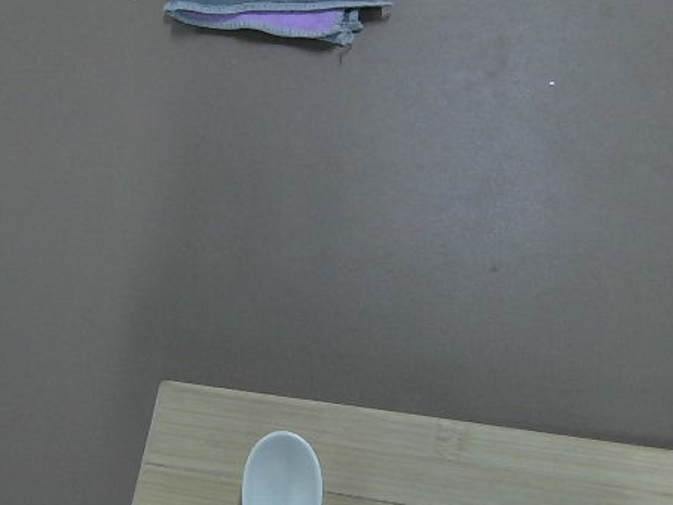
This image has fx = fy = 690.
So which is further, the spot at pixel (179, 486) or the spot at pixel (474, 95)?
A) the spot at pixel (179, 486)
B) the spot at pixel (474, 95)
B)
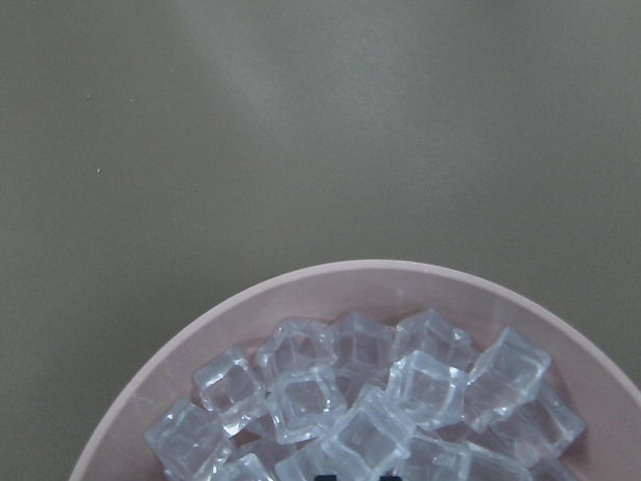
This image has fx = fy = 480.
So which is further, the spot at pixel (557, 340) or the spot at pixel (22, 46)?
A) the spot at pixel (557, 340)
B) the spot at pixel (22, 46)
B)
